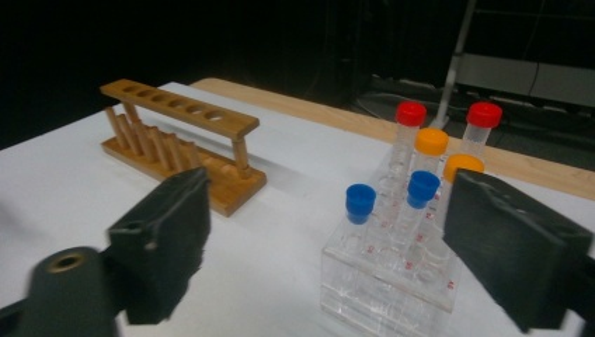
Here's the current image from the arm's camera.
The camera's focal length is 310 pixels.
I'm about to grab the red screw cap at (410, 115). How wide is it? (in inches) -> 0.8
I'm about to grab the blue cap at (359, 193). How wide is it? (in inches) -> 0.6
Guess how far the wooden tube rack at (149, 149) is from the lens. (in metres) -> 0.367
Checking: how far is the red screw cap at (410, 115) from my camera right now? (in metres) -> 0.225
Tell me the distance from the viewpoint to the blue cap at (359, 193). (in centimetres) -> 16.9
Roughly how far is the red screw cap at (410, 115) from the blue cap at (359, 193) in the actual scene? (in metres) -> 0.091
